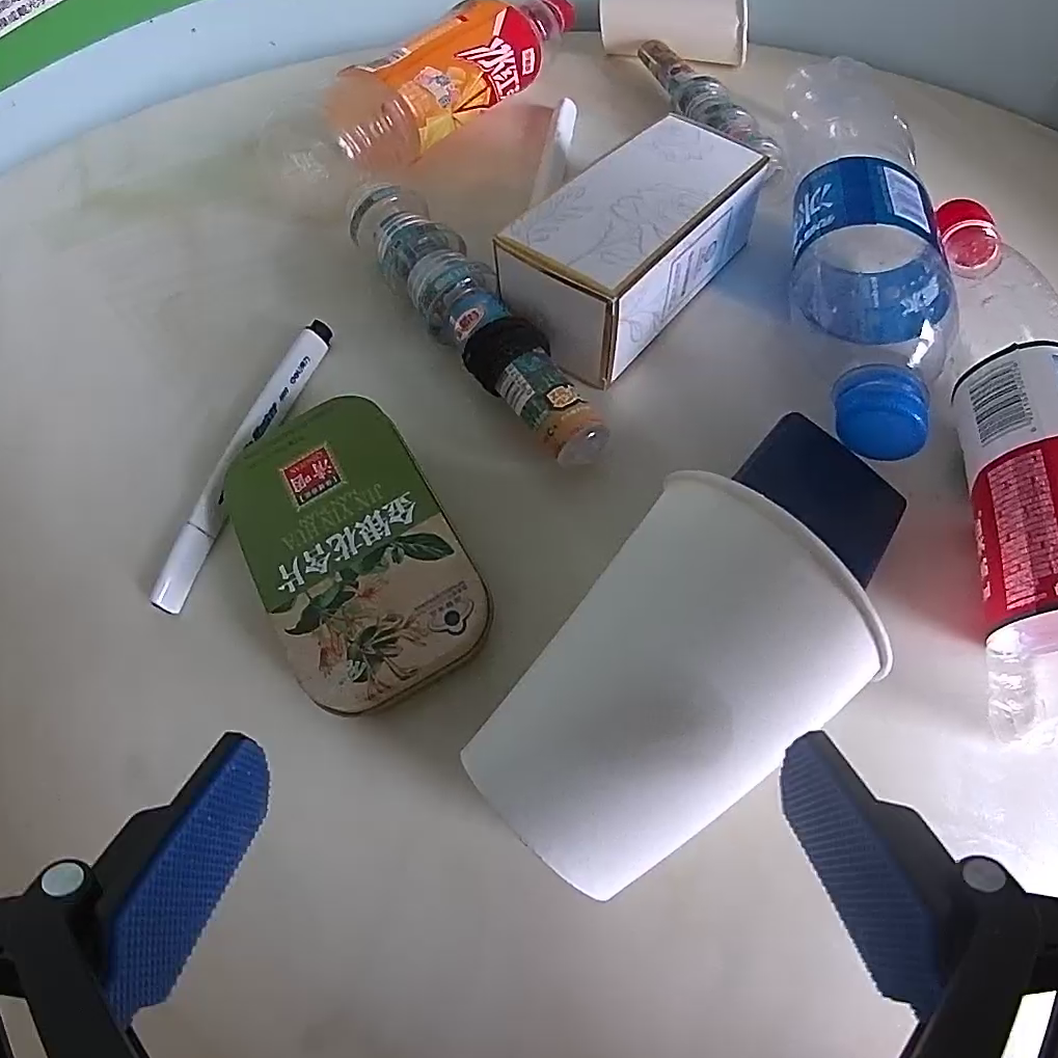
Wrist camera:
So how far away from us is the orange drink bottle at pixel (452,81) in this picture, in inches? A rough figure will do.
9 inches
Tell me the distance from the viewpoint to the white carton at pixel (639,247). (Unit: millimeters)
174 millimeters
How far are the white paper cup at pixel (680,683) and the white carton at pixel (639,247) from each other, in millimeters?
130 millimeters
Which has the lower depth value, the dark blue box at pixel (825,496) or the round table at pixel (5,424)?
the dark blue box
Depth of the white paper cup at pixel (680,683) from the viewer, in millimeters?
130 millimeters
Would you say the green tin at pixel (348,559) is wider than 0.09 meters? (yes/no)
no
